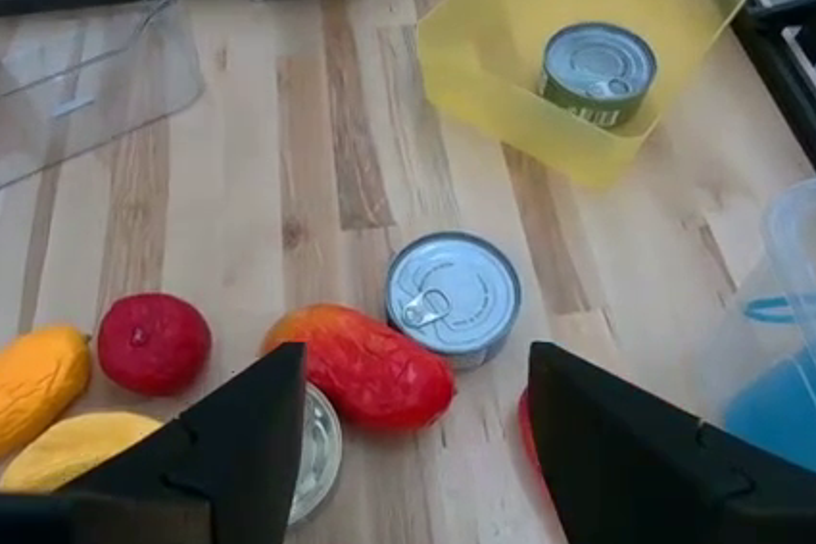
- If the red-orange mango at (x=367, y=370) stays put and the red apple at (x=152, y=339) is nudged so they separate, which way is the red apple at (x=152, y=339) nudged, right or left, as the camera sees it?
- Left
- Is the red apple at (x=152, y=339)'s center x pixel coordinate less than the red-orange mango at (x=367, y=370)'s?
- Yes
